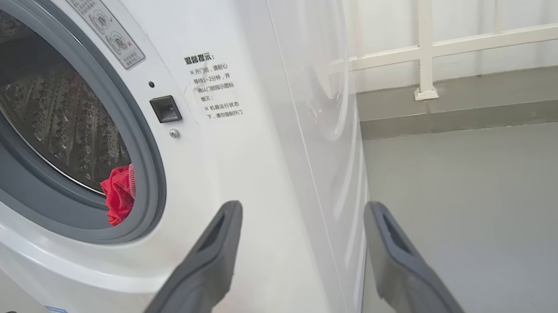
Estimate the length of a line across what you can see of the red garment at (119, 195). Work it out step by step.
Physical size ≈ 6.1 cm
Opposite edges: (115, 168), (123, 219)
Apparent size = sqrt((123 - 115)^2 + (219 - 168)^2) = 52 px
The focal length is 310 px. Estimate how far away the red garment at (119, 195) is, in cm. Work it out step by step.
Depth = focal length * physical size / apparent size = 310 * 6.1 / 52 = 36.4 cm
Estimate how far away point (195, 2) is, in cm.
17.6
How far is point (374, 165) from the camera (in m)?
0.869
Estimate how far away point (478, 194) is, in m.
0.693
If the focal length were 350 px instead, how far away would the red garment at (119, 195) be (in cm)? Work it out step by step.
Depth = focal length * physical size / apparent size = 350 * 6.1 / 52 = 41.1 cm
